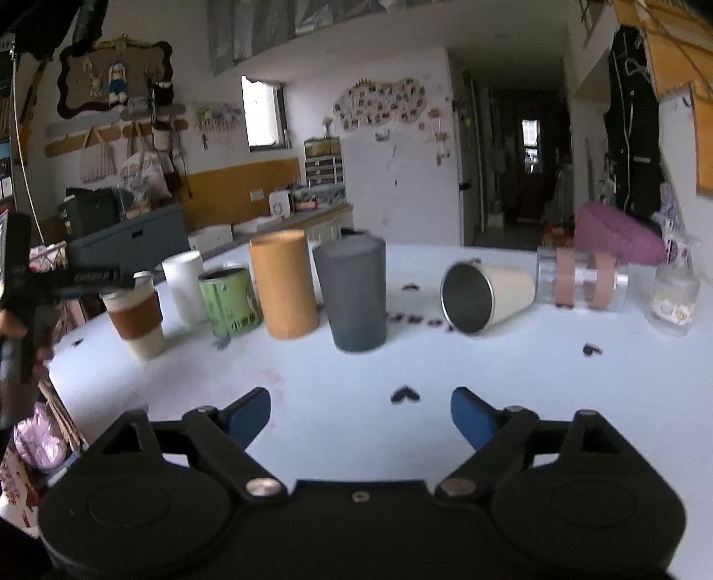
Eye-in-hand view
The range from the camera to the spot at pixel <365, 353> is 0.3 m.
Of the spot at pixel <367, 211> and the spot at pixel <146, 230>, the one in front from the camera's view is the spot at pixel <146, 230>.
The distance from the camera to the spot at pixel <276, 318> is 0.4 m.
